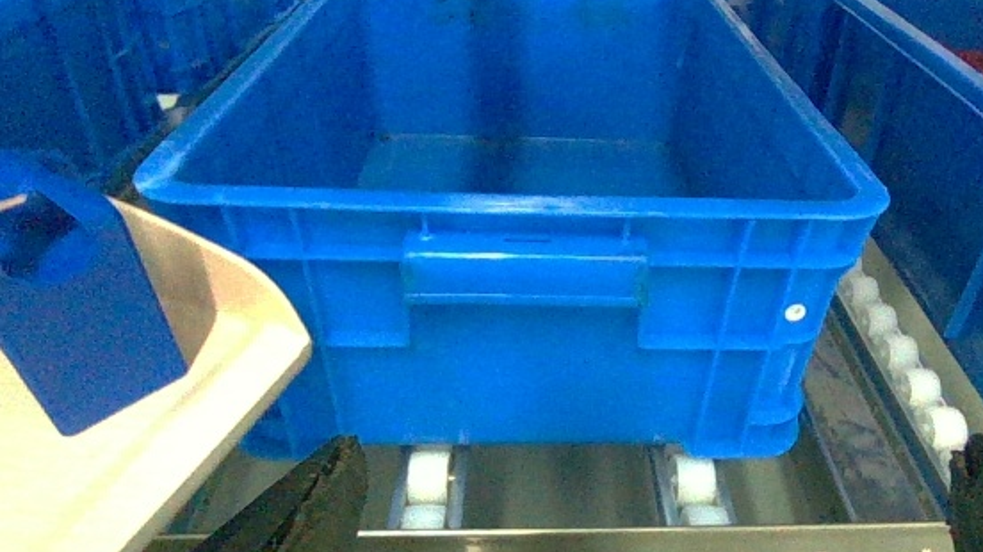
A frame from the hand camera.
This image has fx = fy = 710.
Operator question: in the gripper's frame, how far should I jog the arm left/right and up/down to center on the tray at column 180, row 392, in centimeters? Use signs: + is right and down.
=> (-16.5, 9.7)
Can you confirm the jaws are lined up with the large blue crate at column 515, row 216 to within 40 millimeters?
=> no
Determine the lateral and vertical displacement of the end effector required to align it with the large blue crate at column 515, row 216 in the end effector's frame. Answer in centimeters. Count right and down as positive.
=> (-3.8, 4.4)
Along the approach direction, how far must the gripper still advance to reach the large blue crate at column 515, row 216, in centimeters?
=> 18.8
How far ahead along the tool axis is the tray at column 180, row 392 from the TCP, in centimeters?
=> 13.9
